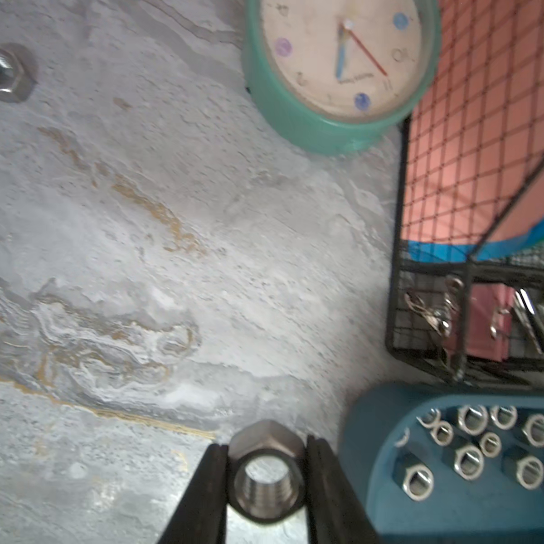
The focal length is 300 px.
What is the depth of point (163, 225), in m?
0.201
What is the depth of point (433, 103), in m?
0.197
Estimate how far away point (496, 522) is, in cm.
23.7
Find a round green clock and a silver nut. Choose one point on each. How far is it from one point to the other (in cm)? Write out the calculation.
Round green clock: pixel (338, 61), depth ≈ 18.6 cm
Silver nut: pixel (3, 76), depth ≈ 18.3 cm
Gap in the image plane ≈ 20.3 cm
Depth gap = 18.6 - 18.3 = 0.3 cm
Distance = sqrt(gap in the image plane^2 + depth gap^2) = sqrt(20.3^2 + 0.3^2) = 20.3 cm
